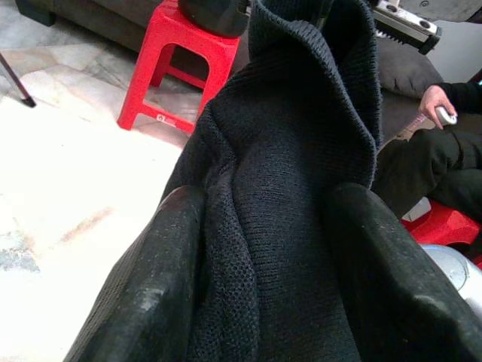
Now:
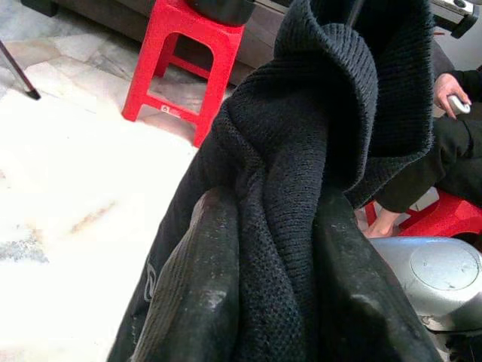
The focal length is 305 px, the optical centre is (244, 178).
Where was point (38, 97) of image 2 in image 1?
[34, 105]
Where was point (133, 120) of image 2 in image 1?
[129, 128]
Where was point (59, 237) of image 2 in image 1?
[50, 246]
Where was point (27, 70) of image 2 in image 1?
[23, 78]
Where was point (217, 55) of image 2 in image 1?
[213, 66]
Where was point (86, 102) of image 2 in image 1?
[81, 111]
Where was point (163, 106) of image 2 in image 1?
[158, 115]
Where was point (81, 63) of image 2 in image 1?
[78, 72]
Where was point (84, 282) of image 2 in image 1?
[75, 291]
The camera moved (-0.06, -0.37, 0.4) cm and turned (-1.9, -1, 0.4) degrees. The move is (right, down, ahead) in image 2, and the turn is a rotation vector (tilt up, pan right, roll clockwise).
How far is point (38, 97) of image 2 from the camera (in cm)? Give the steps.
Match in image 1: (34, 105)
Lens distortion: small
Without the rotation = (34, 105) rotated by (1.9, 1, -0.4) degrees = (40, 97)
Disparity in x = 40 − 38 = 2 px, too small to triangulate
Depth ≈ 99.1 cm
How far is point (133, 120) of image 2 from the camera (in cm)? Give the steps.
Match in image 1: (129, 128)
Lens distortion: small
Without the rotation = (129, 128) rotated by (1.9, 1, -0.4) degrees = (134, 119)
Disparity in x = 134 − 133 = 1 px, too small to triangulate
Depth ≈ 111.7 cm
